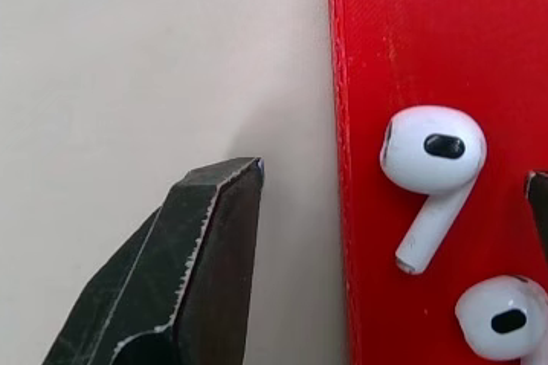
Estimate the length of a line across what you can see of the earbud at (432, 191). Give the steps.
True size ≈ 1.5 cm
Endpoints: (382, 168), (461, 204)
Size in the image = sqrt((461 - 382)^2 + (204 - 168)^2) = 87 px
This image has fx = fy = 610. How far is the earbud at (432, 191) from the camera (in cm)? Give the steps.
Depth = focal length * true size / size in the image = 610 * 1.5 / 87 = 10.5 cm
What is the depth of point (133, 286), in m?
0.064
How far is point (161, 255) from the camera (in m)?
0.067
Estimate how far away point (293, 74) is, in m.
0.106
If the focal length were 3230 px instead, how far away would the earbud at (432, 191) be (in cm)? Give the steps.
Depth = focal length * true size / size in the image = 3230 * 1.5 / 87 = 55.7 cm
